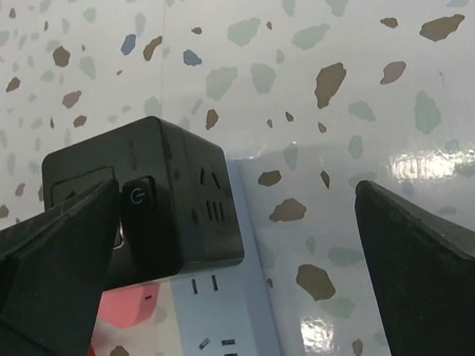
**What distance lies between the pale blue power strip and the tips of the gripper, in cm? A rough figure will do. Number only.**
8

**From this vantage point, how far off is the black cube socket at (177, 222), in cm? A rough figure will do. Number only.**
15

